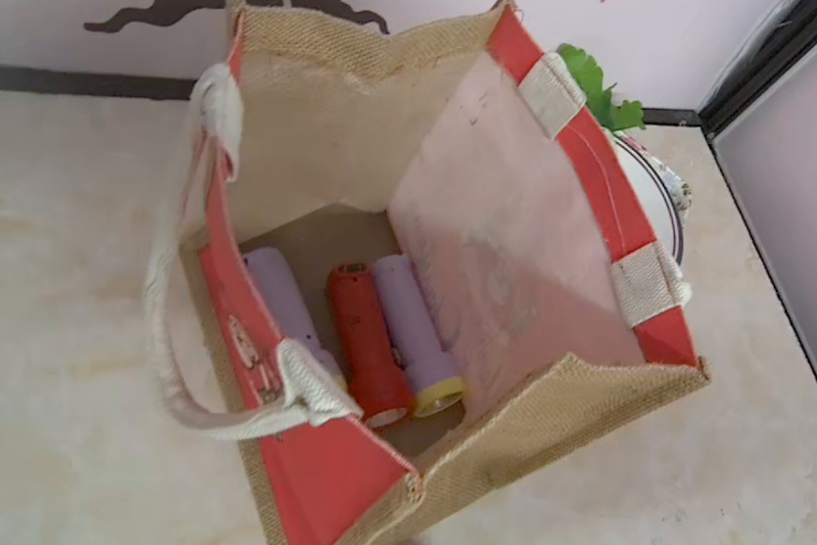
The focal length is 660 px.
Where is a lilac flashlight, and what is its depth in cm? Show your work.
Pixel: (434, 377)
Edge pixels: (396, 255), (441, 409)
Apparent size = √((441 - 396)² + (409 - 255)²) = 160 px
True size ≈ 12.3 cm
Depth = focal length · true size / apparent size = 660 · 12.3 / 160 = 50.7 cm
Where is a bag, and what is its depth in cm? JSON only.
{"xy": [427, 141], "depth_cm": 49.6}
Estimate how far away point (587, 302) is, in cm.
40.7
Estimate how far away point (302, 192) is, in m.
0.451
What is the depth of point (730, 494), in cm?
62.4
